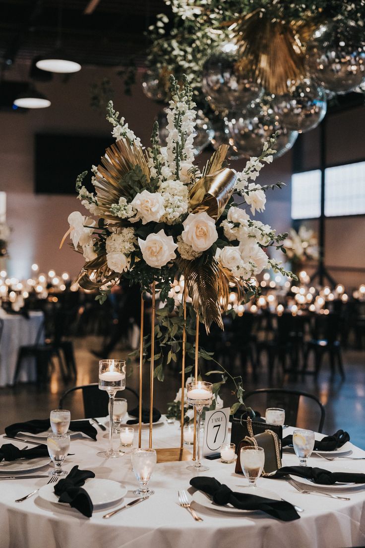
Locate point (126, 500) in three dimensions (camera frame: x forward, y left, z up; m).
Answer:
(1.98, 0.17, -0.69)

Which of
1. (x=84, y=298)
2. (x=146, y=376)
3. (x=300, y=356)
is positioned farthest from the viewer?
(x=84, y=298)

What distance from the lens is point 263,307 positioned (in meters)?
10.8

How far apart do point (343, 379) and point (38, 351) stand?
3.84 m

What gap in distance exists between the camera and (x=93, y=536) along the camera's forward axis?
5.91ft

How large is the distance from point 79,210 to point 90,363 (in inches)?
219

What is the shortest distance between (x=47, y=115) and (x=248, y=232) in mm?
13274

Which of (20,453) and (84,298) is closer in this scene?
(20,453)

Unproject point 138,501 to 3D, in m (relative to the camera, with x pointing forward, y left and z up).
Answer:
(1.96, 0.13, -0.68)

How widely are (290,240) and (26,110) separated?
6.31 metres

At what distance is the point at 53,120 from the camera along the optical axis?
14656 millimetres

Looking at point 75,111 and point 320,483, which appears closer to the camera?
point 320,483

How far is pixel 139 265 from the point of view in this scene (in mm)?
2203

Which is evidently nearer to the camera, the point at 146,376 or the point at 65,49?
the point at 146,376

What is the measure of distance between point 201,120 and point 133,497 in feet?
10.8

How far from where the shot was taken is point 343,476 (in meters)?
2.12

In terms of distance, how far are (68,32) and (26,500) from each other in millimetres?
9970

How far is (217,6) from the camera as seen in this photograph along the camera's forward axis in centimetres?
438

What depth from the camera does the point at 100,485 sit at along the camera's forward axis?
2.02 metres

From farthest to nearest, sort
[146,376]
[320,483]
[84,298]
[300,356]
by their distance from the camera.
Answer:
[84,298]
[300,356]
[146,376]
[320,483]

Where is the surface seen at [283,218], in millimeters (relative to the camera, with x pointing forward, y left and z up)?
(17156, -2674, 1458)

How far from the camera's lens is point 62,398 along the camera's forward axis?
127 inches

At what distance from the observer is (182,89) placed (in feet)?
7.31
